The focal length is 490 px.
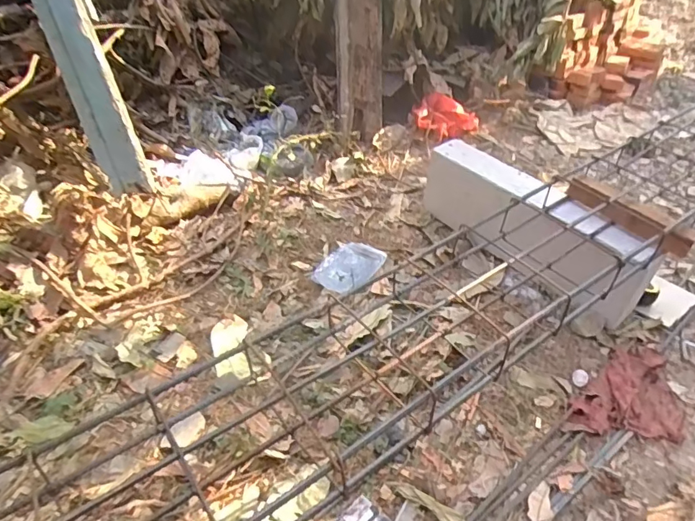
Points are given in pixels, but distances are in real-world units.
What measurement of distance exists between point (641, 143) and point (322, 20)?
1.07 m

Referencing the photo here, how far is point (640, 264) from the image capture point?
3.037 feet

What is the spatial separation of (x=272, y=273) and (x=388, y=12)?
868 mm

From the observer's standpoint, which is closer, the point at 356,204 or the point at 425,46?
the point at 356,204

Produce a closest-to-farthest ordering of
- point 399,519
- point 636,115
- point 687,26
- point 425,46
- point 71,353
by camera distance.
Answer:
point 399,519 → point 71,353 → point 425,46 → point 636,115 → point 687,26

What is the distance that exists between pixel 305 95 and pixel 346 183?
425 millimetres

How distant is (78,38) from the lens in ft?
3.60

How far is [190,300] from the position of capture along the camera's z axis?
3.607 feet

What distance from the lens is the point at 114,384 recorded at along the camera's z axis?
922 millimetres

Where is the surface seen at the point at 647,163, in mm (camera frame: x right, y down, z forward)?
(930, -301, 1525)

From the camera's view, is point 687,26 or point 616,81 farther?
point 687,26

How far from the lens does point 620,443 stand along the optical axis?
89.0cm

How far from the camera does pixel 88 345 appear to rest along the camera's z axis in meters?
0.98

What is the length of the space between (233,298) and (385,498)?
0.55m

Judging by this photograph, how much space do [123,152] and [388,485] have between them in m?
0.94

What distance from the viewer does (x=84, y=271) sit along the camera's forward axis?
3.491 ft

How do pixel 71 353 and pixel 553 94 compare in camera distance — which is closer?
pixel 71 353

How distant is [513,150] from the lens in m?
1.55

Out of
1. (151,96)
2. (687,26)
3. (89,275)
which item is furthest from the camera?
(687,26)

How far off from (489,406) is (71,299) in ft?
2.88

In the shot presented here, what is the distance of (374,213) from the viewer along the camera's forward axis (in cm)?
136.0

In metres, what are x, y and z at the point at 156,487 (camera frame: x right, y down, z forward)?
(-0.313, 0.371, 0.805)

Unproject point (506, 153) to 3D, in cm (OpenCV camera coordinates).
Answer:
(49.6, -33.5, 153.8)
